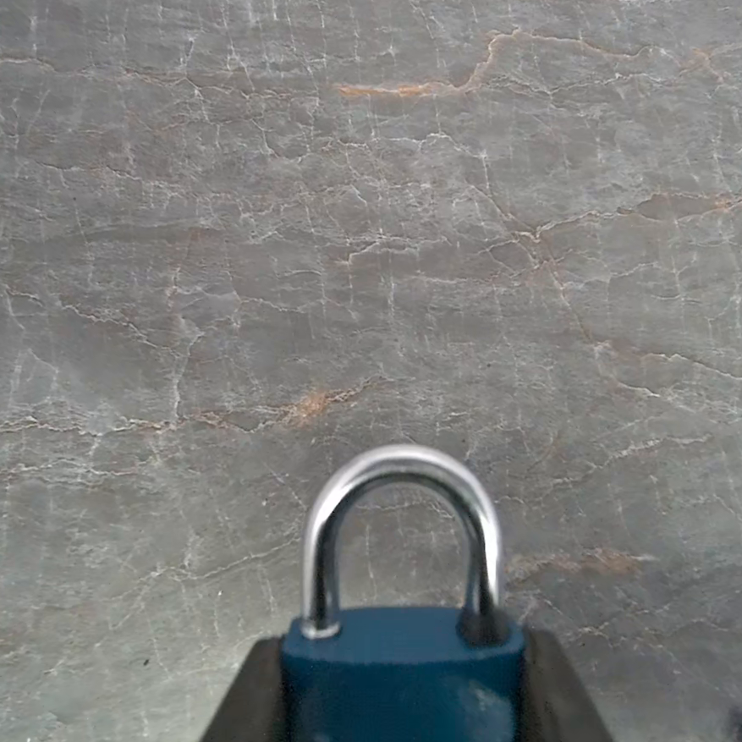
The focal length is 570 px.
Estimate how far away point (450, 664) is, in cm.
8.1
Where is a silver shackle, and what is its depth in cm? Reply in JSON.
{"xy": [400, 464], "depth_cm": 8.7}
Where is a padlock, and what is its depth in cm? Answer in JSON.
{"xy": [400, 678], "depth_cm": 8.1}
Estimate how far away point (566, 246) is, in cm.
32.1
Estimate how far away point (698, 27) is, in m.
0.38
